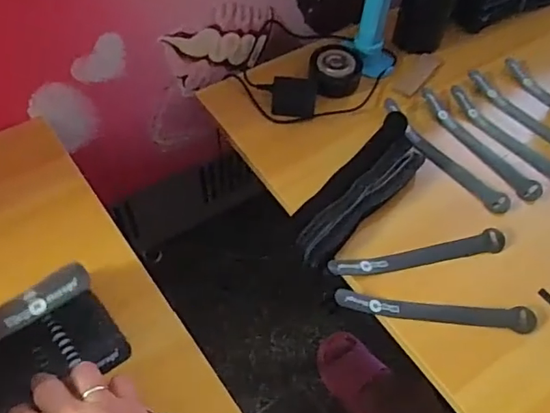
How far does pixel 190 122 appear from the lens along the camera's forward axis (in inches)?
29.67

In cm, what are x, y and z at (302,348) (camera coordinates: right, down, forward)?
(5.6, 29.0, 103.5)

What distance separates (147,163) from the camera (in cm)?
79.1

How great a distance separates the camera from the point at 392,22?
0.74 m

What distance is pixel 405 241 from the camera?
0.55 meters

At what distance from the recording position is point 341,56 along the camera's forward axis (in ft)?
2.24

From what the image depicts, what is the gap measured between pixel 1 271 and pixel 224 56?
0.38m

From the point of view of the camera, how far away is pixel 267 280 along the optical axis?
1041 mm

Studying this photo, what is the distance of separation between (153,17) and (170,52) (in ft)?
0.17

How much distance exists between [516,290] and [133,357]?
1.268ft

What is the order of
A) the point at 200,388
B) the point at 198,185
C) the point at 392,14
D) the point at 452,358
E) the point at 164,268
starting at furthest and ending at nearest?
the point at 164,268, the point at 198,185, the point at 392,14, the point at 452,358, the point at 200,388

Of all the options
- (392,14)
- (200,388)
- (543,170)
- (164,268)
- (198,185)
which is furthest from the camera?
(164,268)

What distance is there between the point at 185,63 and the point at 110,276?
1.016 ft

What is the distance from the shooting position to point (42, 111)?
60.2cm

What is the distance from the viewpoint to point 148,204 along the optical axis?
0.96m

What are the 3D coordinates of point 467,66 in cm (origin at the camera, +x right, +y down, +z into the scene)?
(26.7, -19.3, 73.5)

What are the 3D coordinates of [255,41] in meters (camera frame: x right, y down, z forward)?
(-0.025, -0.215, 0.701)

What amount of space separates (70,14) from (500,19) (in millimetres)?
603

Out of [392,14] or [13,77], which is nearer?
[13,77]

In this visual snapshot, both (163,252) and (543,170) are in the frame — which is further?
(163,252)

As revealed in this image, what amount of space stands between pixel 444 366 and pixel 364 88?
0.38 m

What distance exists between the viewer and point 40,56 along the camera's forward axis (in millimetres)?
558

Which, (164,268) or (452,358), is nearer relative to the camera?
(452,358)
